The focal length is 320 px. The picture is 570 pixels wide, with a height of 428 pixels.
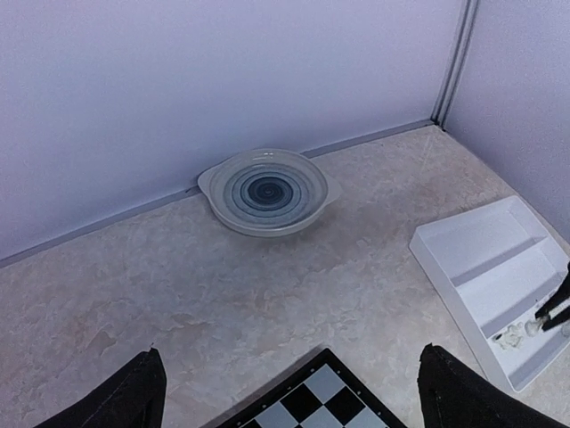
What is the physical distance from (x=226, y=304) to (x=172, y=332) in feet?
0.247

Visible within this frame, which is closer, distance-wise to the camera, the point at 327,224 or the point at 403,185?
the point at 327,224

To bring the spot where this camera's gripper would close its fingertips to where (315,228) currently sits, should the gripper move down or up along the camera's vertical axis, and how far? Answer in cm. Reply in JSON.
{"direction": "up", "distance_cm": 3.0}

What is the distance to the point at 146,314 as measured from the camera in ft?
1.157

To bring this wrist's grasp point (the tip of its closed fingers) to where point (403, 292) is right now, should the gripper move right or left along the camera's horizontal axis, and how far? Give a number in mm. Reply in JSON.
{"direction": "right", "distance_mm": 152}

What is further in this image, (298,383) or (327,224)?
(327,224)

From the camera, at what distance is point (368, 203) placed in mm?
496

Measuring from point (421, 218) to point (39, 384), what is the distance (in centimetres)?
60.5

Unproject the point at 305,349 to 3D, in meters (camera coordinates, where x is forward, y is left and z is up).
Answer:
(0.334, -0.021, -0.153)

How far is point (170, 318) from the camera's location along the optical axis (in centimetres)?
35.1

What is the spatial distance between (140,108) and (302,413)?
43.1 cm

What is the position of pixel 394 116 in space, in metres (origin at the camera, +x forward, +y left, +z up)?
(0.670, -0.248, 0.225)

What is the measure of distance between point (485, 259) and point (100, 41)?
62.6 cm

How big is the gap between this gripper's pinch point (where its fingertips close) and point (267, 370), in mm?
253

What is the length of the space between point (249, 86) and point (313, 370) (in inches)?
15.90

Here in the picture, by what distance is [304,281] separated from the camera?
1.300 ft

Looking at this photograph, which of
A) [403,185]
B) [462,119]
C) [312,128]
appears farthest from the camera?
[462,119]

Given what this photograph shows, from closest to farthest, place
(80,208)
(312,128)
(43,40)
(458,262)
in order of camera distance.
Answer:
(43,40)
(458,262)
(80,208)
(312,128)

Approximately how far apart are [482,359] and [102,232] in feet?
1.850

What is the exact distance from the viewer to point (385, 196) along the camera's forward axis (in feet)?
1.667

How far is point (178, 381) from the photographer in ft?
0.983

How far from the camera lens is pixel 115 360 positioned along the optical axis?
0.306 meters

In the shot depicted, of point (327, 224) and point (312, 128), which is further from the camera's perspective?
point (312, 128)

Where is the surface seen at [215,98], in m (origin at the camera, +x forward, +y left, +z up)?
(0.445, 0.107, 0.174)

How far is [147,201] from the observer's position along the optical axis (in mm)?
505

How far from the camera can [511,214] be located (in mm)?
489

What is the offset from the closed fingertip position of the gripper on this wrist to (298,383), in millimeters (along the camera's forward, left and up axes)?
(198, -12, -123)
